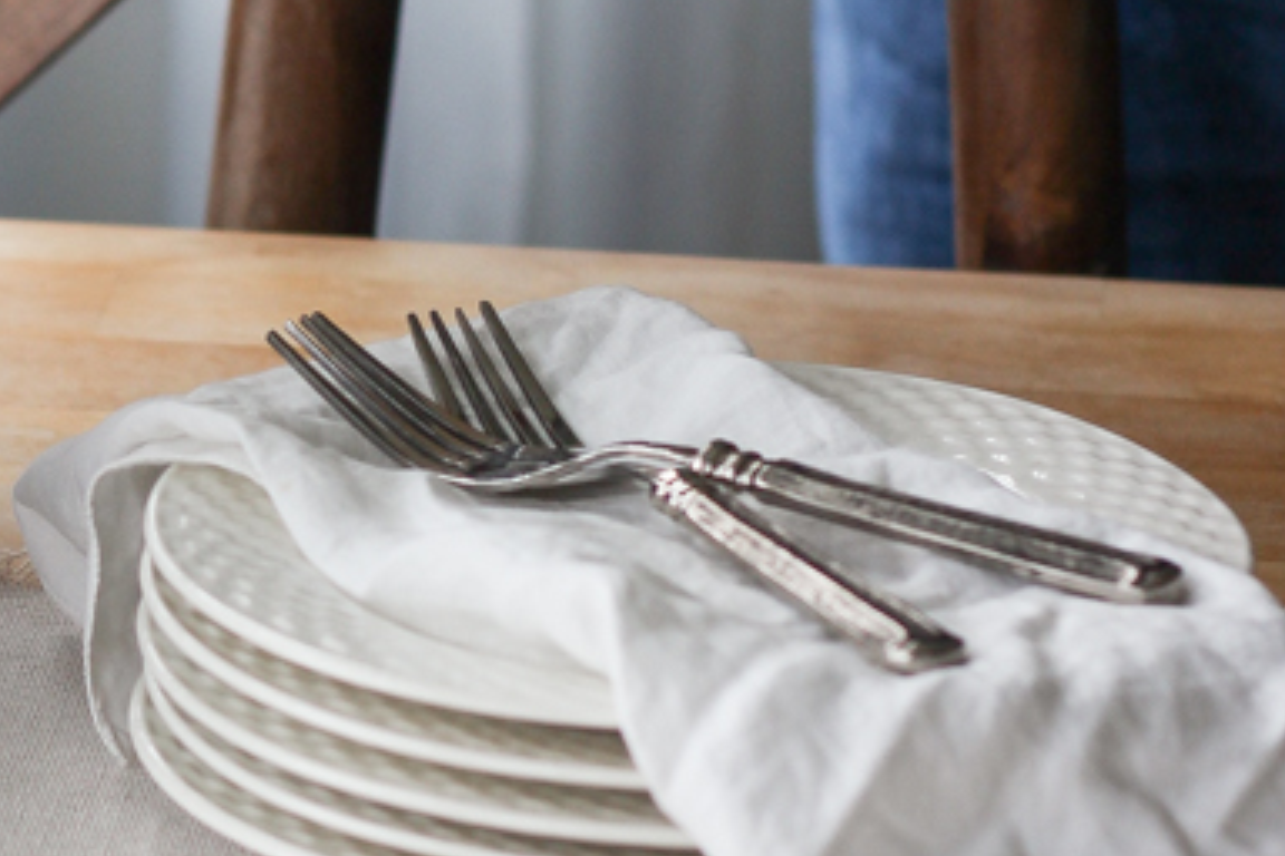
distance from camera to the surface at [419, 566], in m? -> Close to 0.923 metres.
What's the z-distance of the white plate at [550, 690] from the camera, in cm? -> The camera is 89.8 centimetres from the white plate at [550, 690].
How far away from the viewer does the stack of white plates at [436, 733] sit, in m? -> The camera is 0.905 metres from the stack of white plates at [436, 733].
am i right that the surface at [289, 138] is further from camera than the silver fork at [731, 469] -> yes
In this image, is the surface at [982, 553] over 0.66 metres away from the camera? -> yes
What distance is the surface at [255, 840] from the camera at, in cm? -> Roughly 91.7 centimetres from the viewpoint.
